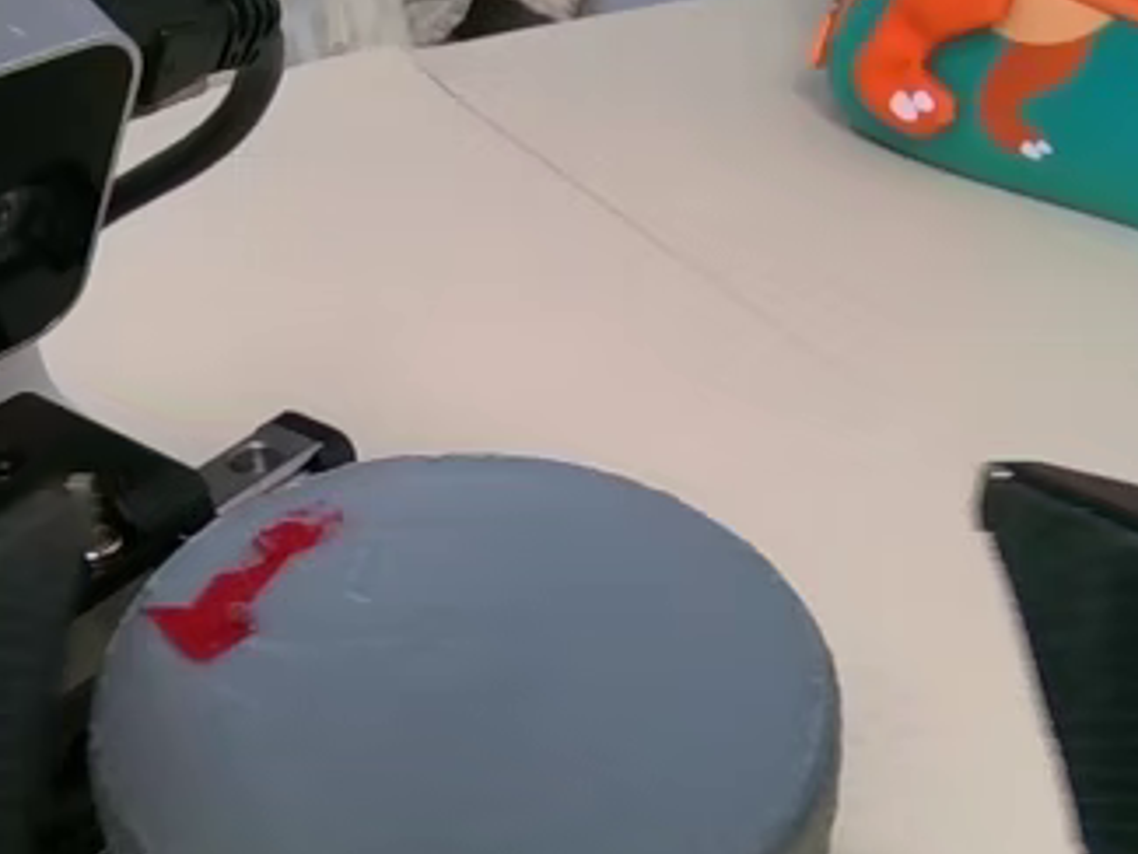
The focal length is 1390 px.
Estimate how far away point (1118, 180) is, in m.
0.506
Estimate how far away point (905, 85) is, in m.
0.550
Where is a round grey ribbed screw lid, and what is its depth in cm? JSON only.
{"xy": [467, 733], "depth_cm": 8.3}
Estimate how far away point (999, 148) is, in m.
0.530
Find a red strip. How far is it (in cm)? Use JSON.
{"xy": [211, 624], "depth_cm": 9.0}
